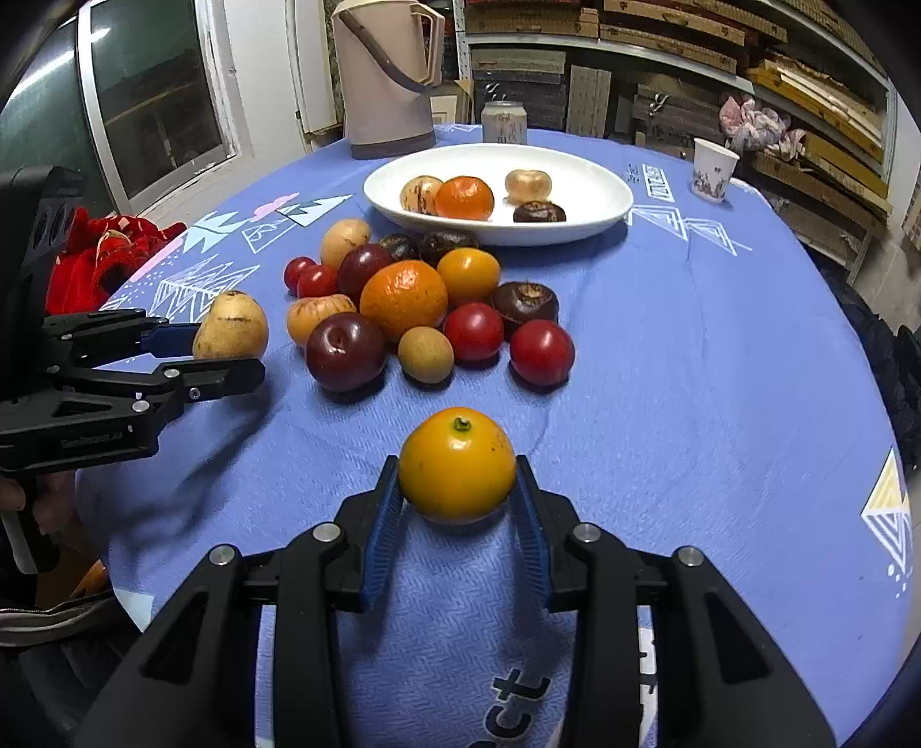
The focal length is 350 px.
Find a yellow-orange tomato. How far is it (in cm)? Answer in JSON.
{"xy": [455, 473], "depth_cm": 9.4}
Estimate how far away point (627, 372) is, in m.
0.17
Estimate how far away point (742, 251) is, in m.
0.27
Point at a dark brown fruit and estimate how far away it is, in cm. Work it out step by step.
Pixel: (346, 349)
Opposite edges: (306, 364), (384, 338)
Size in the image = √((384 − 306)² + (364 − 338)²) = 82 px
True size ≈ 3.9 cm
Distance from the camera = focal length × true size / size in the image = 350 × 3.9 / 82 = 16.6 cm
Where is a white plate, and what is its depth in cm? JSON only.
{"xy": [593, 195], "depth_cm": 31.0}
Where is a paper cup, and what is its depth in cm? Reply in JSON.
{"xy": [714, 162], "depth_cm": 31.3}
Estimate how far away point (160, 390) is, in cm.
10.2
